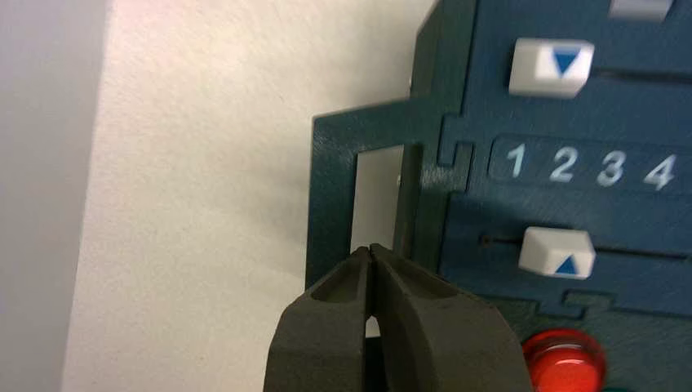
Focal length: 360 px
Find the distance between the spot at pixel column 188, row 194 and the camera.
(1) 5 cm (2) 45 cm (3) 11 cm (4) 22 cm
(4)
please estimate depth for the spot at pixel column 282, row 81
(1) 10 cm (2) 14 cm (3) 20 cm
(3)
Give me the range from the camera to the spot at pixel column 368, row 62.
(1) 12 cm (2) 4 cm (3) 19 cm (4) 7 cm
(3)
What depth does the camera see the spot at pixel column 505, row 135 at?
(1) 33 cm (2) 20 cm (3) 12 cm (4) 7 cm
(3)
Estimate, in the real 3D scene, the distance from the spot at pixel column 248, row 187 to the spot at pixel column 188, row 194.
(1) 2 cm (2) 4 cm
(2)
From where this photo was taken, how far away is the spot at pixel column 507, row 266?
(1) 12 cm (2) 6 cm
(1)
